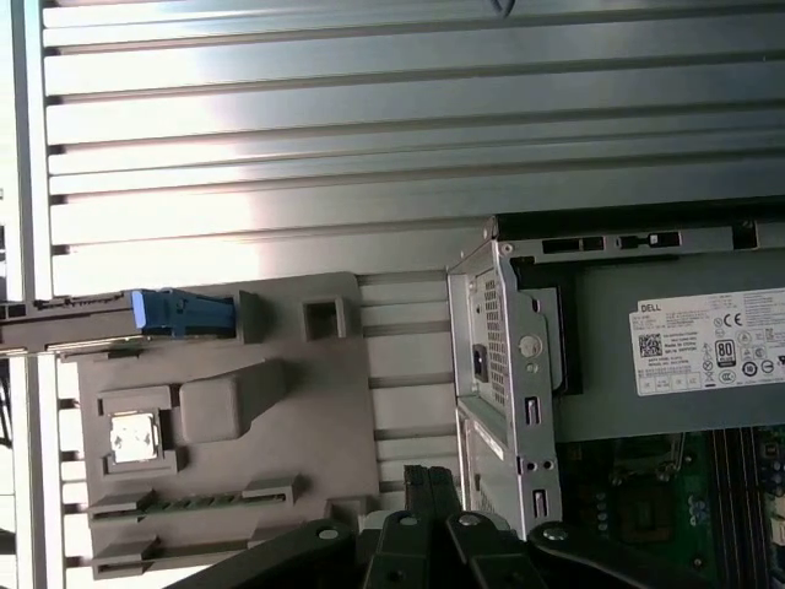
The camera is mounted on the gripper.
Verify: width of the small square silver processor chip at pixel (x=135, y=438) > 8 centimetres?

No

